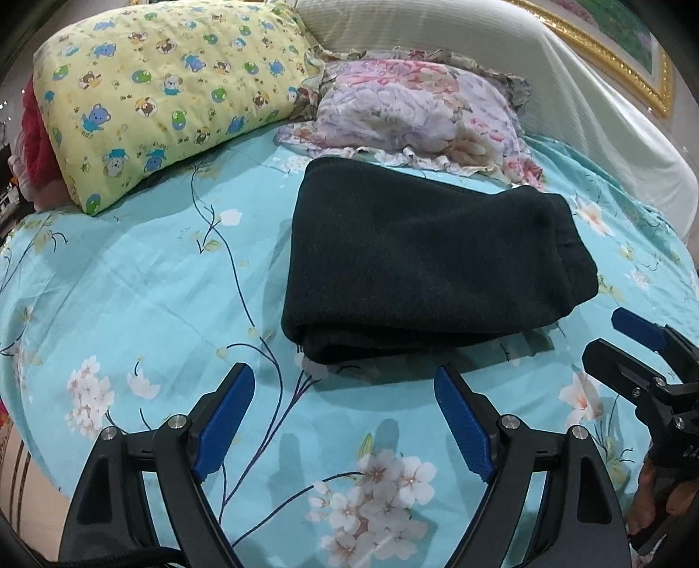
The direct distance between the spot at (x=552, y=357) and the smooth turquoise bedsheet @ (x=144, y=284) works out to 347 millimeters.
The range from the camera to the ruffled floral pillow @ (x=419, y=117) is 341 millimeters.
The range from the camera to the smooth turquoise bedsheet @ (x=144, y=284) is 183 millimeters.
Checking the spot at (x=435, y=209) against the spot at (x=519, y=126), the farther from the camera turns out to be the spot at (x=519, y=126).
